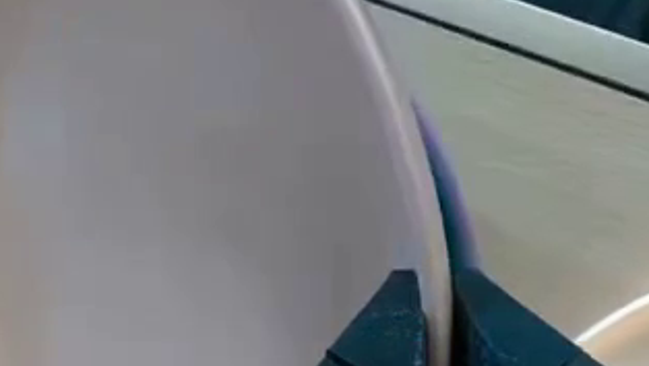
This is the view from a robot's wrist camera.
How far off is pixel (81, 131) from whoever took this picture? 159mm
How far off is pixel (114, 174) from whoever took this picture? 157mm
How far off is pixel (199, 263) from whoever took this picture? 149mm
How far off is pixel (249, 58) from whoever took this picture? 124mm
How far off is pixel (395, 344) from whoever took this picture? 77mm
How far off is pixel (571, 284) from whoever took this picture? 189mm
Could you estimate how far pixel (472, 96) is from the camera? 200mm
